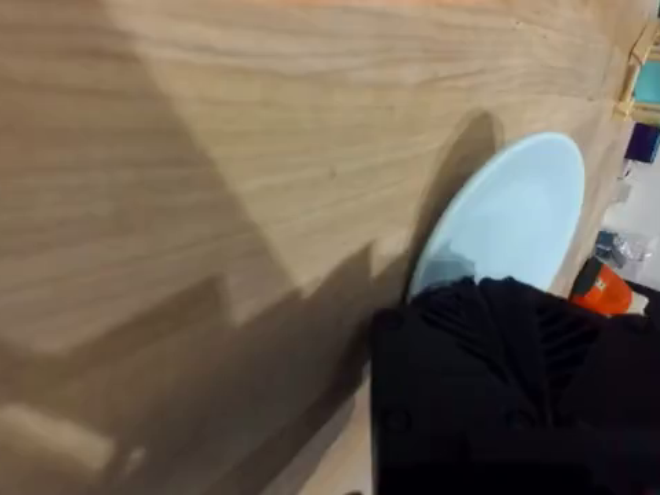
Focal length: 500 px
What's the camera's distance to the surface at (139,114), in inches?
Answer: Roughly 2.8in.
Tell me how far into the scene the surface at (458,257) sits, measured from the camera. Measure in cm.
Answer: Roughly 19.1cm.
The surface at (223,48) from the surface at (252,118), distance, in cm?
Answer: Roughly 1.3cm.
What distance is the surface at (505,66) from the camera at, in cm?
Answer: Roughly 19.8cm.
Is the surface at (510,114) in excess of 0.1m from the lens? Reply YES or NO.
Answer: YES.
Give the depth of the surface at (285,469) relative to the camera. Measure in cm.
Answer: Roughly 14.5cm.
